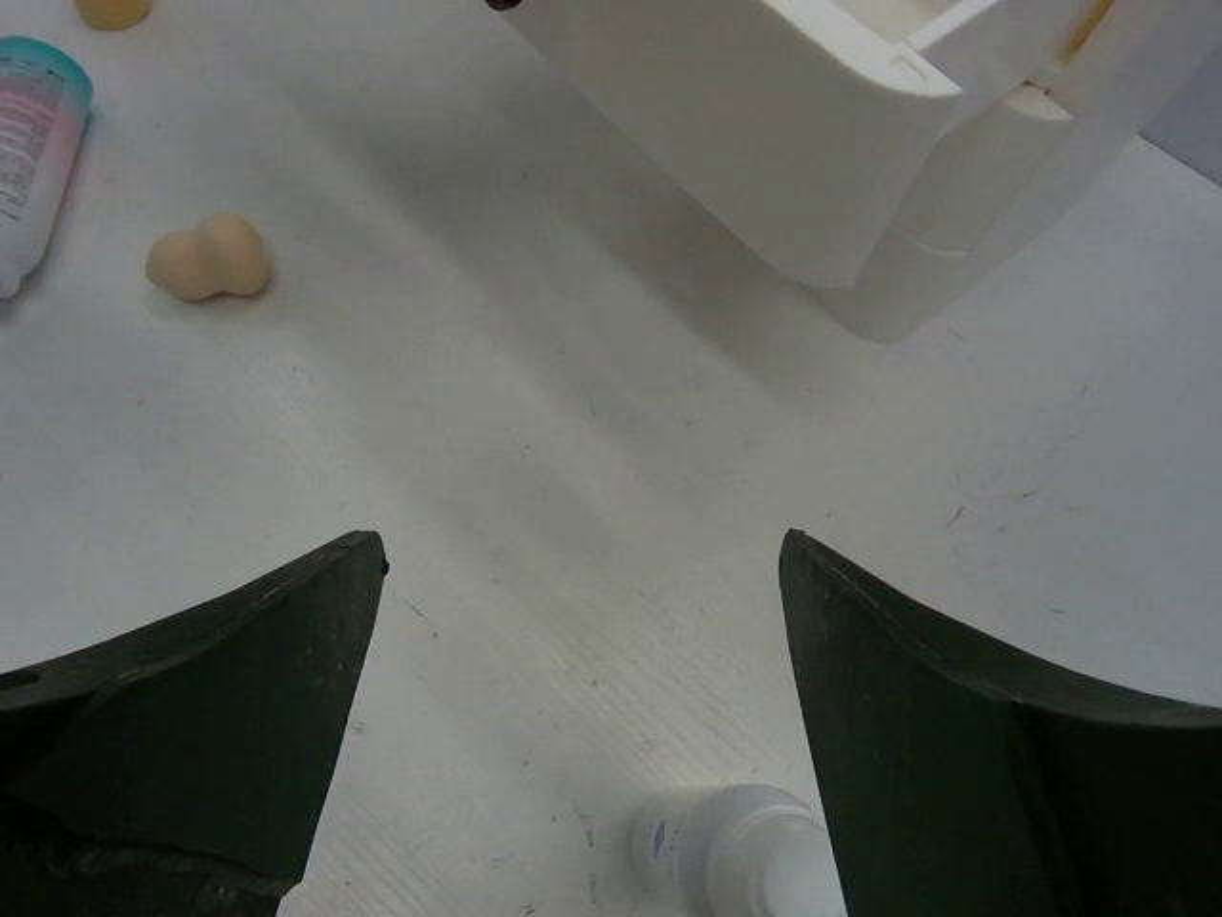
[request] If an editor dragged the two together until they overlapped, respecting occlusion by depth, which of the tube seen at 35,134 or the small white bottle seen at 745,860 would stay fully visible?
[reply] The small white bottle.
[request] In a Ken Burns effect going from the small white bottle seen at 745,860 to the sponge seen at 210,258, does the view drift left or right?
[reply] Left.
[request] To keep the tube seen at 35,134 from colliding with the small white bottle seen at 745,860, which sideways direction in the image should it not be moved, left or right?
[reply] Right.
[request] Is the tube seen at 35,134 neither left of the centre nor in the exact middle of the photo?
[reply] No.
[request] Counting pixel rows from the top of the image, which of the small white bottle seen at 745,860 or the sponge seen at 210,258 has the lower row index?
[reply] The sponge.
